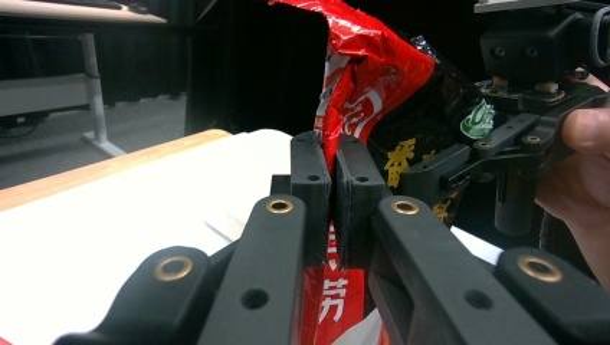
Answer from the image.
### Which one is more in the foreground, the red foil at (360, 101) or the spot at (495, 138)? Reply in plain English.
Going with the red foil at (360, 101).

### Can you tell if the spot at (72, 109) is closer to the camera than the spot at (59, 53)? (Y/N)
N

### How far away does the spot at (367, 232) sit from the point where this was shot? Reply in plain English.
The spot at (367, 232) sits about 8.3 centimetres away.

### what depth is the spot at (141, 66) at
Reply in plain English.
It's 221.1 centimetres away.

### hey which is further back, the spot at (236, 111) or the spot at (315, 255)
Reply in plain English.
Looks like the spot at (236, 111).

